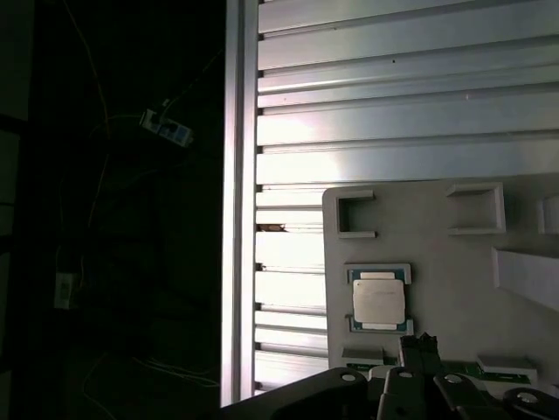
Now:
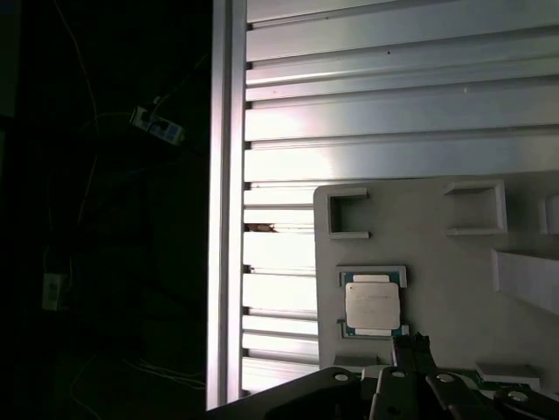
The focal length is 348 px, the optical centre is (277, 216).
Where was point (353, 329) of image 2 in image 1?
[360, 323]
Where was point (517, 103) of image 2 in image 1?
[516, 109]
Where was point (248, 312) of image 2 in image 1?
[260, 308]
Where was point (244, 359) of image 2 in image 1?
[256, 352]
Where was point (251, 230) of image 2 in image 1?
[263, 230]
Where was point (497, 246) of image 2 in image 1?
[497, 245]
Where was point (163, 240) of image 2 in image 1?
[172, 240]
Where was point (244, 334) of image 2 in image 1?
[257, 329]
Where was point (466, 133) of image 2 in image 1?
[468, 138]
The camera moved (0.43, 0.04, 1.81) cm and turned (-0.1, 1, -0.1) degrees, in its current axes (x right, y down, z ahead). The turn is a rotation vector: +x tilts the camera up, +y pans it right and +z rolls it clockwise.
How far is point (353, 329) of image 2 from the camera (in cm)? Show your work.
Match in image 1: (360, 323)
Lens distortion: small
Corrected for the turn = (360, 323) rotated by (0.1, -1, 0.1) degrees = (353, 322)
Shift in y = 322 − 329 = -7 px, too small to triangulate
Depth by eye ≈ 30.0 cm
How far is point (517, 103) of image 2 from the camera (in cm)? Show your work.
Match in image 1: (516, 109)
Lens distortion: small
Corrected for the turn = (516, 109) rotated by (0.1, -1, 0.1) degrees = (507, 110)
Shift in x = 507 − 517 = -10 px
Pixels from centre = 507 − 277 = 230 px
Depth = (focal length × move right − pixels from centre × move ahead) / shift = (348 × 0.43 − 230 × 1.81) / (-10) = (149.64 − 416.3) / (-10) = -266.66 / (-10) = 26.7 cm
